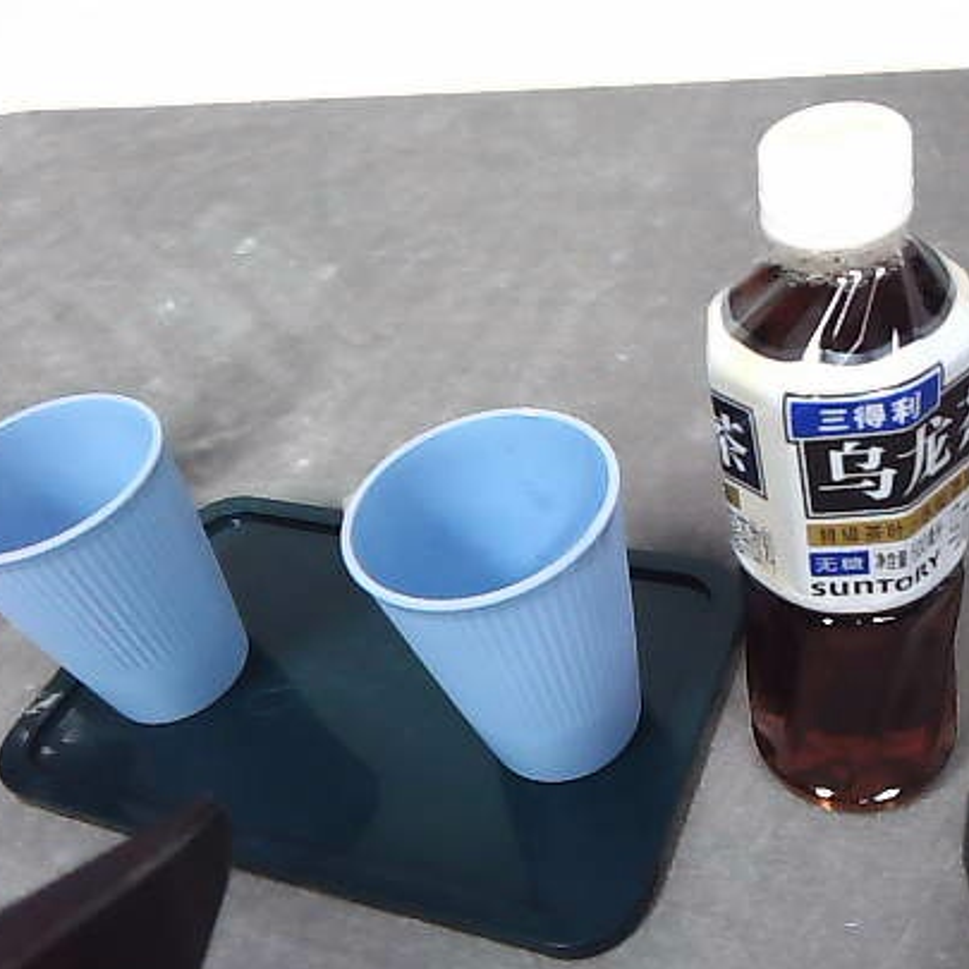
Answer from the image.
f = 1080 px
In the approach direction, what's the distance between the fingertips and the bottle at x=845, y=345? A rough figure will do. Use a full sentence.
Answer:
The approach-axis offset between the TCP and the bottle at x=845, y=345 is 5 inches.
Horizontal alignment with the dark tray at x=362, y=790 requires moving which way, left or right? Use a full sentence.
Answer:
To center on the dark tray at x=362, y=790, the arm must translate left.
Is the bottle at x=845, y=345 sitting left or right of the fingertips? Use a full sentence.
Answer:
The lateral correction needed for the bottle at x=845, y=345 is to the right.
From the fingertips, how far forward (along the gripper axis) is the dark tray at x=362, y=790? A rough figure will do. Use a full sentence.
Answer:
To be level with the dark tray at x=362, y=790, the gripper must still advance 9 inches.
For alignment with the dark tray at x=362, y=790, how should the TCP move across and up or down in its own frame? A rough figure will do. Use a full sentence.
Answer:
It's 3 inches to the left and 5 inches down in the gripper's frame.
